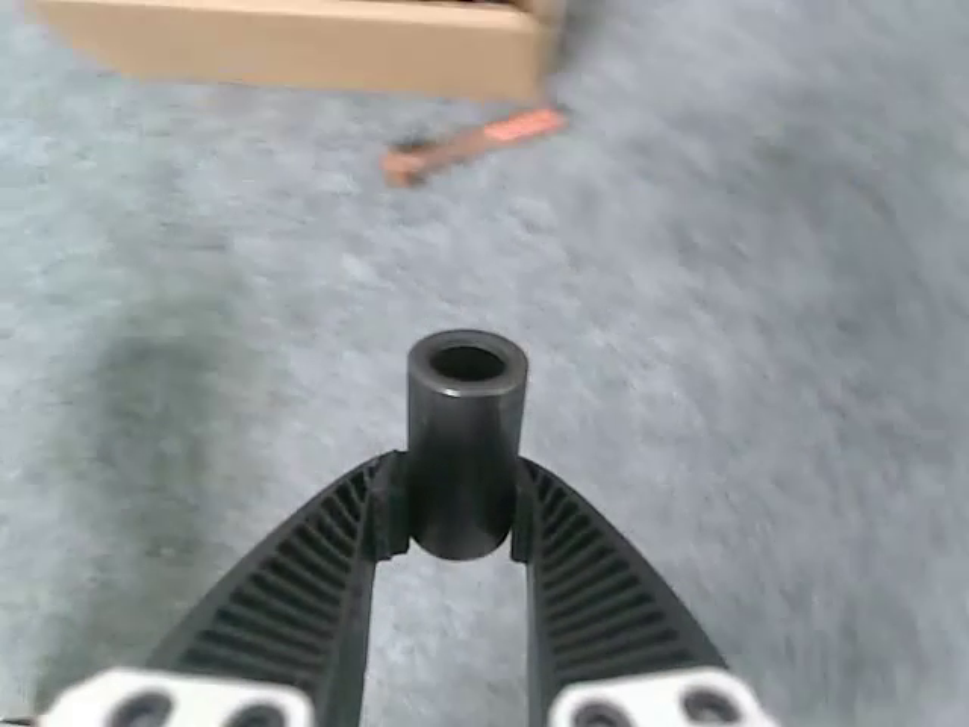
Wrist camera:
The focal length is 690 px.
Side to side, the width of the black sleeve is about 1.9 cm.
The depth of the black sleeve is 10.9 cm.
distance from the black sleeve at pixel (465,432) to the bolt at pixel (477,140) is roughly 19.4 cm
